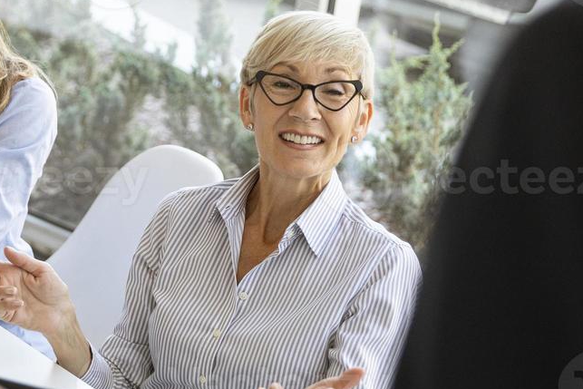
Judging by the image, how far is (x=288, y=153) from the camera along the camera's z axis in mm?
2222

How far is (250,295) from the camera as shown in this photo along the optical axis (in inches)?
85.0

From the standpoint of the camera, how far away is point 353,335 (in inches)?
79.8

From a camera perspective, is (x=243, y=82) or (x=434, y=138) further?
(x=434, y=138)

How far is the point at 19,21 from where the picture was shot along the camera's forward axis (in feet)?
14.4

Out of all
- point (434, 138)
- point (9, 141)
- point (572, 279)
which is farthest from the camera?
point (434, 138)

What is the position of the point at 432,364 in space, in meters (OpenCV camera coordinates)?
(0.06, 0.07, 0.49)

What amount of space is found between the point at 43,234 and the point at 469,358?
13.2 feet

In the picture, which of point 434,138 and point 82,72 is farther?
point 82,72

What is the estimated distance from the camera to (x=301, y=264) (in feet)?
7.05

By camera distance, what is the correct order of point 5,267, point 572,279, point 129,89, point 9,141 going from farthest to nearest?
1. point 129,89
2. point 9,141
3. point 5,267
4. point 572,279

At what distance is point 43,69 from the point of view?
435 centimetres

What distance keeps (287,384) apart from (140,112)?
222 cm

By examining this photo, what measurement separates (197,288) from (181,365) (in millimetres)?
154

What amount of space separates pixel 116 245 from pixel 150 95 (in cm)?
138

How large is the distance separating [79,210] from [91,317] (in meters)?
1.56

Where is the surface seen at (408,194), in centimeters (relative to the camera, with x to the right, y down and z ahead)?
(35, 0, 354)

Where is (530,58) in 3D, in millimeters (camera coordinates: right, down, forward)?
(94, -54, 467)

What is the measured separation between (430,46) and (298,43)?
1.26 metres

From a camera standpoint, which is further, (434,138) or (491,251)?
(434,138)

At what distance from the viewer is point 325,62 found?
2.26 meters

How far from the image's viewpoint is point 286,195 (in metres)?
2.26

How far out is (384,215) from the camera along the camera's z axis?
3.59 meters
